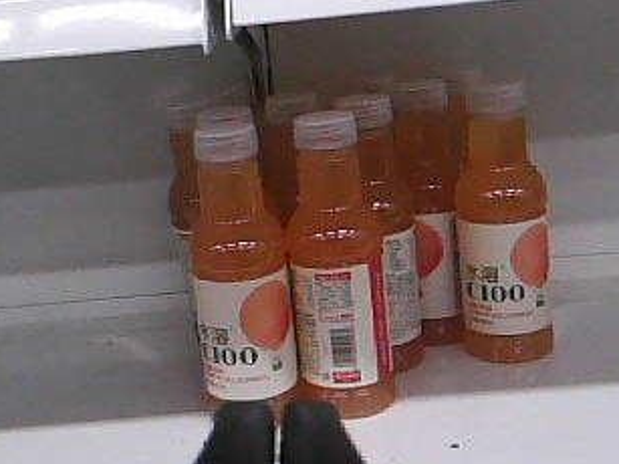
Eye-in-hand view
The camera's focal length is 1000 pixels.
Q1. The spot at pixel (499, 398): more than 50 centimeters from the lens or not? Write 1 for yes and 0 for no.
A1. 1

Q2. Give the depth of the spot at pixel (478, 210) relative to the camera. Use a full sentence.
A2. From where the picture was taken, the spot at pixel (478, 210) is about 69 centimeters away.

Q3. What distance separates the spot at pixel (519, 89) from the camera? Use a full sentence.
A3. In this image, the depth of the spot at pixel (519, 89) is roughly 68 centimeters.

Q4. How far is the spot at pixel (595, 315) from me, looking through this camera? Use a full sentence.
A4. In this image, the depth of the spot at pixel (595, 315) is roughly 78 centimeters.

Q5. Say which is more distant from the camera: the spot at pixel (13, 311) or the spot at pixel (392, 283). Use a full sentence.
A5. Between the spot at pixel (13, 311) and the spot at pixel (392, 283), the one lying at greater depth is the spot at pixel (13, 311).

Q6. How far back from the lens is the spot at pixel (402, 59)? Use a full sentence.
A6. The scene depth at the spot at pixel (402, 59) is 83 centimeters.

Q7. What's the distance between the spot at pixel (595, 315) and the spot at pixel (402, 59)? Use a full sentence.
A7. A string stretched from the spot at pixel (595, 315) to the spot at pixel (402, 59) would measure 26 centimeters.

